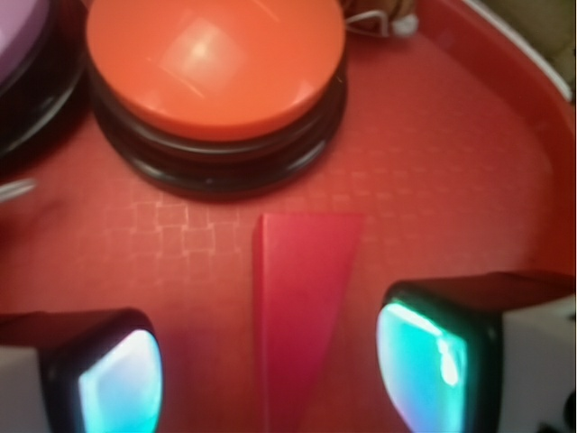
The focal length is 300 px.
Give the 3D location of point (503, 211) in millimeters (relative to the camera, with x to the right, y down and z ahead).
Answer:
(92, -4, 114)

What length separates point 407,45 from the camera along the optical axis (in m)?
0.126

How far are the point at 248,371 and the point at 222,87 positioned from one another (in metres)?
0.081

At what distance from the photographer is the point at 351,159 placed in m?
0.110

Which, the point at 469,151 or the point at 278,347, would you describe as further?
the point at 469,151

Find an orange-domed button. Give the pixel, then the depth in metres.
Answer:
[215, 77], 0.074 metres

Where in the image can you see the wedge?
(302,303)

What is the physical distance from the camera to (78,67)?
3.71 inches

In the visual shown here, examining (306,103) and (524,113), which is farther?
(524,113)

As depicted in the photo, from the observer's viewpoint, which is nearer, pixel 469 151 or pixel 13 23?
pixel 13 23

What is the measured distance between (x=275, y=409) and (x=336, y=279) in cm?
3.7

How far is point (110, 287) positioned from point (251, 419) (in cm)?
5.9

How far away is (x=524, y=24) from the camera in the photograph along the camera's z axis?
0.498 feet

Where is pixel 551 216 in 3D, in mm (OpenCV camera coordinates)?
(117, -2, 115)

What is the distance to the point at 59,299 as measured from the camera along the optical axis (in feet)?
0.286

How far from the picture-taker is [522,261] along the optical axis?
11.0 centimetres

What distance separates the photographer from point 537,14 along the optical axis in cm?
14.4

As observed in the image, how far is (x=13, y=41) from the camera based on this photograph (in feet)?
0.241
